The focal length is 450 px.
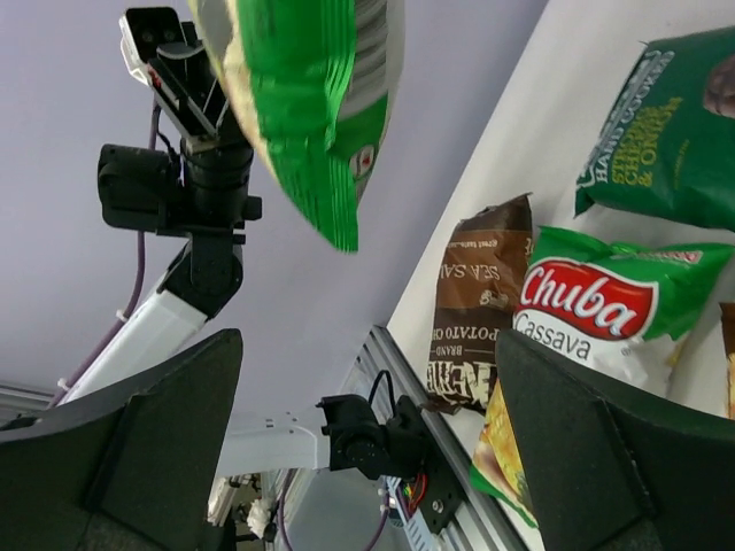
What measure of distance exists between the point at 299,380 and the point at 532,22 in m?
0.76

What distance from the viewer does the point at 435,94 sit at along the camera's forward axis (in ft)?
2.43

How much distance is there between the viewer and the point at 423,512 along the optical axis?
553 mm

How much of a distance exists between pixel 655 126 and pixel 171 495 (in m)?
0.41

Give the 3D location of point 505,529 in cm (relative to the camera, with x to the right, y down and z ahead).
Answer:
(13.4, 25.0, 44.7)

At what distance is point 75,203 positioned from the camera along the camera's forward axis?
0.66 meters

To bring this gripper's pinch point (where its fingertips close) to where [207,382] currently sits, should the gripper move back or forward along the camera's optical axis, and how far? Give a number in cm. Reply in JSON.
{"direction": "back", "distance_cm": 3.0}

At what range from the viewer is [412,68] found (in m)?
0.72

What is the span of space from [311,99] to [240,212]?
258 mm

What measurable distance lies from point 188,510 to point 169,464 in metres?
0.02

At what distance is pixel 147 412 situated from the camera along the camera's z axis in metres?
0.09

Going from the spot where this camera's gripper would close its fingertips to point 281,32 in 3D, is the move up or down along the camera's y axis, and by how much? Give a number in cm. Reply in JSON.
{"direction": "up", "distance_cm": 11.1}

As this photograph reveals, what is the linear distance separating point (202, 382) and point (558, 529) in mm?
93

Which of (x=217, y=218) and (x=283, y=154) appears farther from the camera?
(x=217, y=218)

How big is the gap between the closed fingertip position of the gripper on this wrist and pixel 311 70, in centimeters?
10.6

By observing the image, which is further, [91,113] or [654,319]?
[91,113]

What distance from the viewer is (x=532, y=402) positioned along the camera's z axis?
0.388 ft

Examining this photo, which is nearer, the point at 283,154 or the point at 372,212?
the point at 283,154

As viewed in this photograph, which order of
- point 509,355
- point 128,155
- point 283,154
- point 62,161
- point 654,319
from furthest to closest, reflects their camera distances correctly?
point 62,161 → point 128,155 → point 654,319 → point 283,154 → point 509,355

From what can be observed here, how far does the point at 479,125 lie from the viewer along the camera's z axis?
0.78m

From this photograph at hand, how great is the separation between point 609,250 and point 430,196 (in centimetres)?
46.6

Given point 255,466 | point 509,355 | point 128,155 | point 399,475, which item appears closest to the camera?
point 509,355

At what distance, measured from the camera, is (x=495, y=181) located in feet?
2.16

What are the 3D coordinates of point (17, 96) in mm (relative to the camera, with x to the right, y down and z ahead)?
(-473, -245, 594)

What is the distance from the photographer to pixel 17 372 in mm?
723

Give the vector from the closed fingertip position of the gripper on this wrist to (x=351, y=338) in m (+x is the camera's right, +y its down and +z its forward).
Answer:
(-0.037, 0.092, 0.721)

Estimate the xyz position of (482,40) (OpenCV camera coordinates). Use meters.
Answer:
(0.181, -0.392, 0.729)
